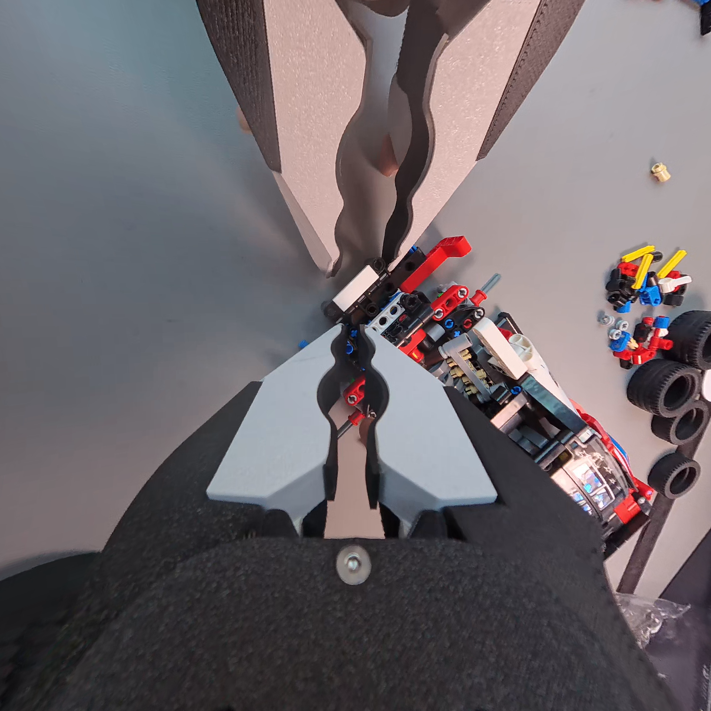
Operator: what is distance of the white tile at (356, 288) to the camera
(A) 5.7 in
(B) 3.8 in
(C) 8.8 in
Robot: A
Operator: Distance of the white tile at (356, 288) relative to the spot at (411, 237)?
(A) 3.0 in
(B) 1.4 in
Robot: B
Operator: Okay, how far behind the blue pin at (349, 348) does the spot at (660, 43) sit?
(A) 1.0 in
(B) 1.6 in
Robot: B
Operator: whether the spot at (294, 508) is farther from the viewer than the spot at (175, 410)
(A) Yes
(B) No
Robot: B
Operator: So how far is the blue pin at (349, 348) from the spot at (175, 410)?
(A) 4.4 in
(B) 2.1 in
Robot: A
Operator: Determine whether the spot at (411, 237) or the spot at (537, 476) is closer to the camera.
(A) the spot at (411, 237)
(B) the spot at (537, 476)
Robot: B
